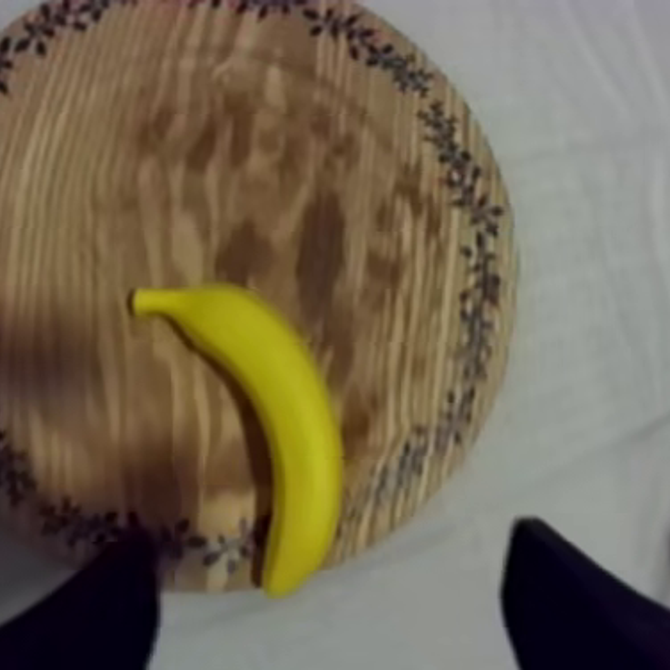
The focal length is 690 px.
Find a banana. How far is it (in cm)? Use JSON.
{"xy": [232, 325], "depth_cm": 33.1}
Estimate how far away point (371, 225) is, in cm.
36.7
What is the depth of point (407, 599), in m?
0.37
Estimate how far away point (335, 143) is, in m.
0.37
